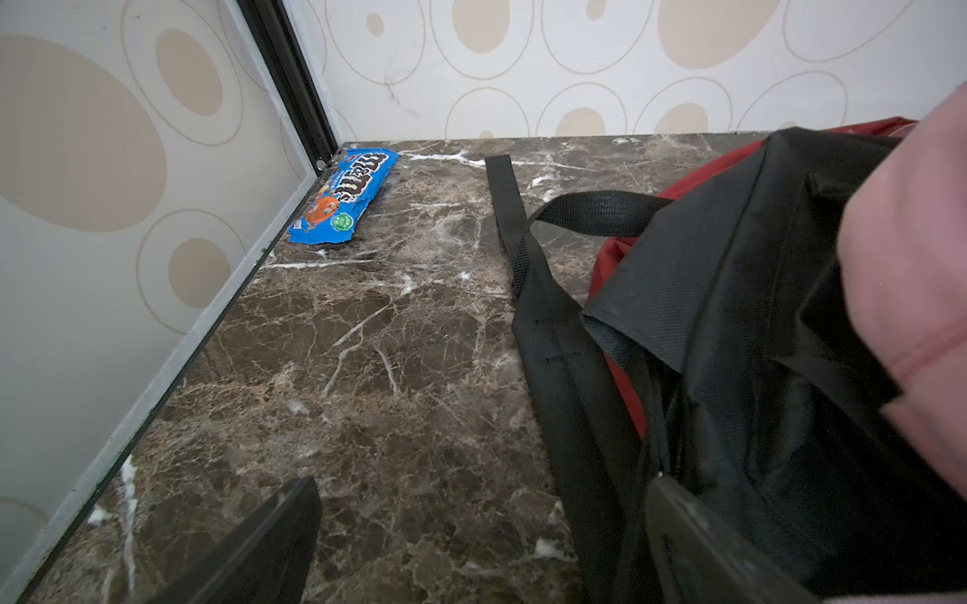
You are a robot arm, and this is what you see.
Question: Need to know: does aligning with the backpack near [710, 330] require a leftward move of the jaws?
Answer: No

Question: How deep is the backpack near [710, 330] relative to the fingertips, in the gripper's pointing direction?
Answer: About 5.4 cm along the axis.

